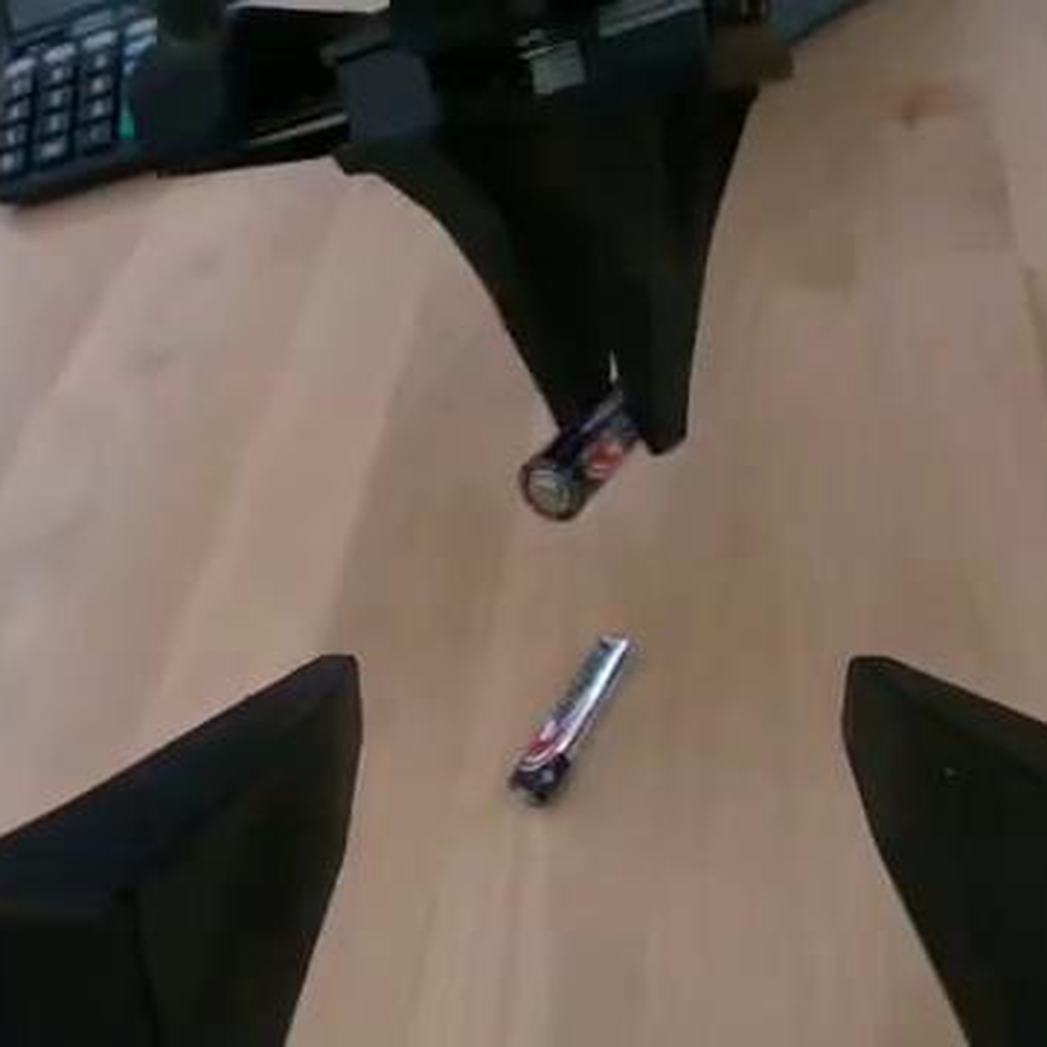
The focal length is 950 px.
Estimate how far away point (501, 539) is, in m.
0.263
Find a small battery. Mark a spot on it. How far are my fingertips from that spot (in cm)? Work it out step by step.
Where the fingertips would meet: at (625, 699), depth: about 11.0 cm
Small battery: at (545, 766), depth: about 21.7 cm
Forward = object depth - fingertip depth = 21.7 - 11.0 = 10.7 cm
Right of the fingertips: about -0.8 cm
Down from the fingertips: about 3.4 cm
Straight-line distance = sqrt(forward^2 + right^2 + down^2) = sqrt(10.7^2 + (-0.8)^2 + 3.4^2) = 11.3 cm
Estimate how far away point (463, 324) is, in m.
0.319
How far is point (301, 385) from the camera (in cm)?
32.1
